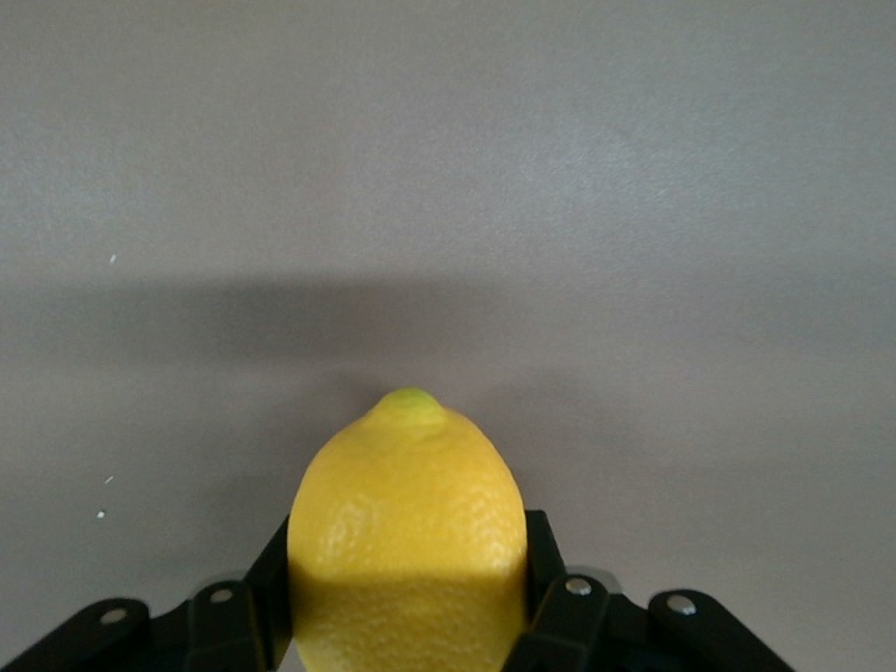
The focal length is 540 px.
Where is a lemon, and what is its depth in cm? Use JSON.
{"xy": [406, 546], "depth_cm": 12.2}
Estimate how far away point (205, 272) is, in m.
0.19
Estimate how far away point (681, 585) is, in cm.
21.3
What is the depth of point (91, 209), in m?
0.19
